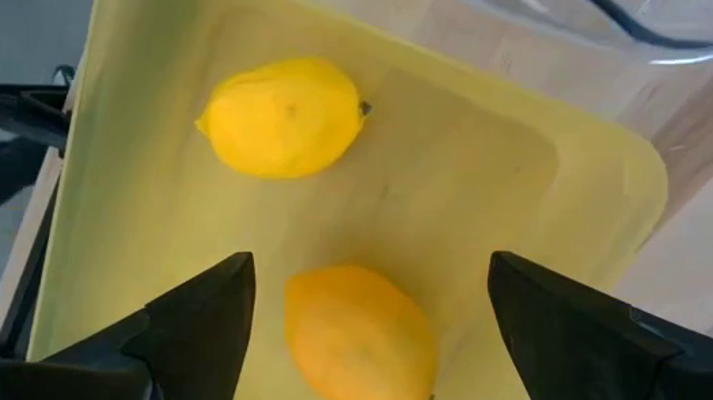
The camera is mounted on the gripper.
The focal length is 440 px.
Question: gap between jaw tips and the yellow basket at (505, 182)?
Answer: 10.8 cm away.

